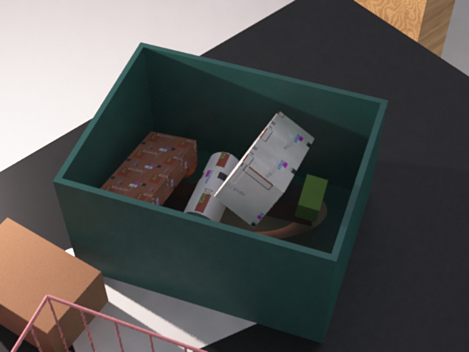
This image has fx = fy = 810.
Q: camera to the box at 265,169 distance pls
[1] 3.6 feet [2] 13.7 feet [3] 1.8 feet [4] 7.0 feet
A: 1
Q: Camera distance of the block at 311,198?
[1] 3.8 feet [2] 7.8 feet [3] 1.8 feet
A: 1
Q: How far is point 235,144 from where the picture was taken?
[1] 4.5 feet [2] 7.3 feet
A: 1
